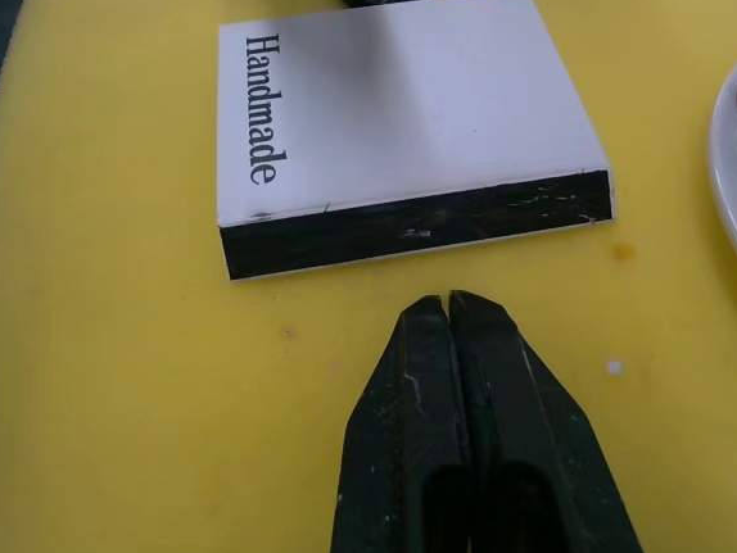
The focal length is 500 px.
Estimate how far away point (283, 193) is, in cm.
10.5
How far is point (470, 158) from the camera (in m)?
0.109
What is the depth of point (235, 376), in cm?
9.5
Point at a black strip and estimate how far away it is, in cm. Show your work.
Pixel: (325, 239)
Endpoints: (227, 253), (608, 193)
Apparent span = √((608 − 227)² + (253 − 193)²) = 386 px
Real span ≈ 8.2 cm
Depth = focal length × real span / apparent span = 500 × 8.2 / 386 = 10.6 cm
